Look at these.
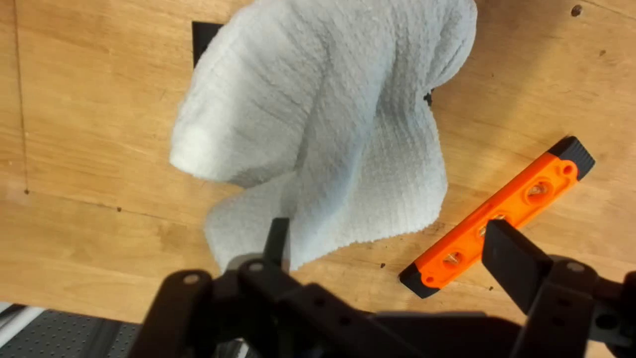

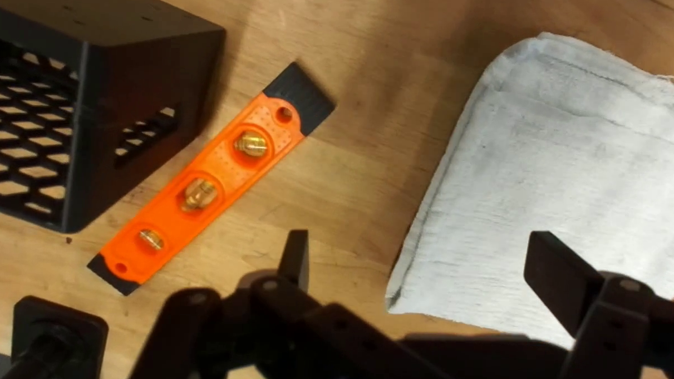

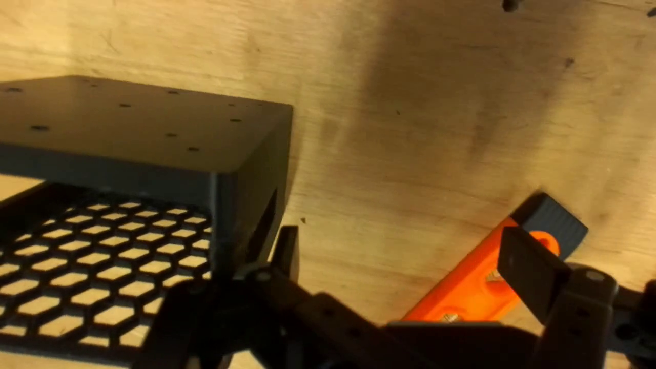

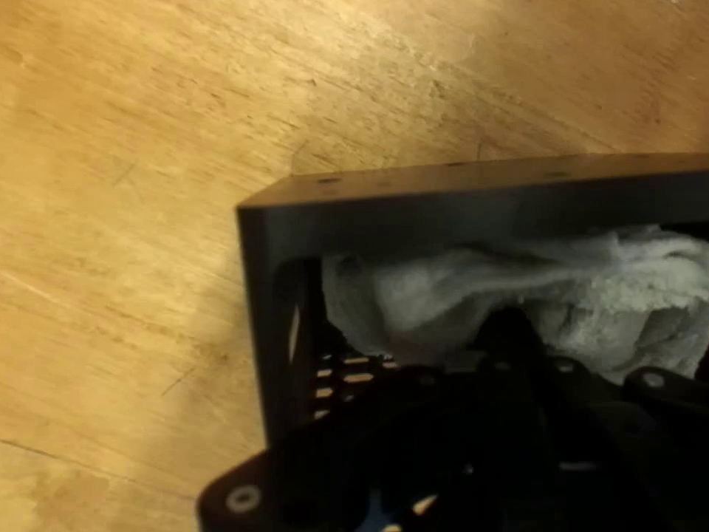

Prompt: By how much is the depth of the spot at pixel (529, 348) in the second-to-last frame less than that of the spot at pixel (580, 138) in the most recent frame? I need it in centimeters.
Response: 14.4cm

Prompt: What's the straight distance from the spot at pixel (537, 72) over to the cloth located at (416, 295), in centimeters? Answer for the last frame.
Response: 13.1cm

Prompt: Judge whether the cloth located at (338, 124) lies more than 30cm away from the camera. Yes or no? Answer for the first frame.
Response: no

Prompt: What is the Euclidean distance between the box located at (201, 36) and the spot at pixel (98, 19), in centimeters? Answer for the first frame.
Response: 17.6cm

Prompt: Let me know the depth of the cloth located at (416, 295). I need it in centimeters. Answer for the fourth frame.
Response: 15.2cm

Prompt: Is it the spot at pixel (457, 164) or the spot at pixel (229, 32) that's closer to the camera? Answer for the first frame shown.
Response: the spot at pixel (229, 32)

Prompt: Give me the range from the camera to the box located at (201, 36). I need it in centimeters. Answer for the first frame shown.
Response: 18.8cm

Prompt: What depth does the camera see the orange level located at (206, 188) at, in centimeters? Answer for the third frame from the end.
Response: 29.3cm

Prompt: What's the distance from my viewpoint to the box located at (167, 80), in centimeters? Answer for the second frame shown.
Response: 19.4cm

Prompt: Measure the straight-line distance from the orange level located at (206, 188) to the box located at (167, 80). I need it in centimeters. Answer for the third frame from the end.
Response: 11.2cm

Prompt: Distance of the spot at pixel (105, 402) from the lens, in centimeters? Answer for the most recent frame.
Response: 24.6cm

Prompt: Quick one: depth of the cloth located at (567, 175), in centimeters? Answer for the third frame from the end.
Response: 27.4cm

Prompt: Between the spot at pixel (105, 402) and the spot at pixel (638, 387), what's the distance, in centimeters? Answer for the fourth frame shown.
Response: 21.7cm

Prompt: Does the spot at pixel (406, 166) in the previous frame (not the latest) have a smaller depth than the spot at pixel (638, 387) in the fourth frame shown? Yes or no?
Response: no

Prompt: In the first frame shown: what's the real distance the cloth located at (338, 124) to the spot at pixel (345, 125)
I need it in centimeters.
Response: 0.3cm

